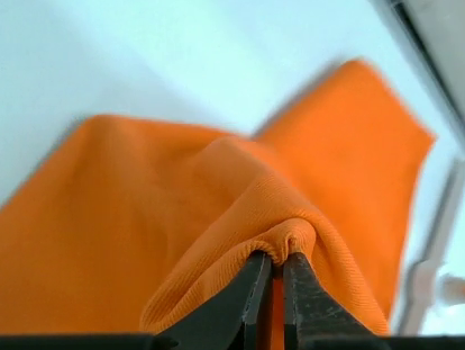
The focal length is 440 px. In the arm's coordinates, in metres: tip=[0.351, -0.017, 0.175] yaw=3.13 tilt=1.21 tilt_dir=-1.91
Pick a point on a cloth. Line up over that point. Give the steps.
Cloth: at (143, 215)
Where the gripper would land: (137, 276)
Gap right in the picture ≈ 0.001 m
Gap up in the picture ≈ 0.035 m
Picture right, in the arm's axes = (cos(yaw), sin(yaw)) = (cos(3.13), sin(3.13)) = (-1.000, 0.012)
Picture up, in the arm's axes = (-sin(yaw), cos(yaw)) = (-0.012, -1.000)
Move = gap right * picture right + gap up * picture up = 0.001 * (-1.000, 0.012) + 0.035 * (-0.012, -1.000) = (-0.001, -0.035) m
Target = tip + move = (0.351, -0.017) + (-0.001, -0.035) = (0.350, -0.052) m
Distance to move = sqrt((-0.001)^2 + (-0.035)^2) = 0.035 m
Lined up already (within 0.02 m)? 0.035 >= 0.02, so no
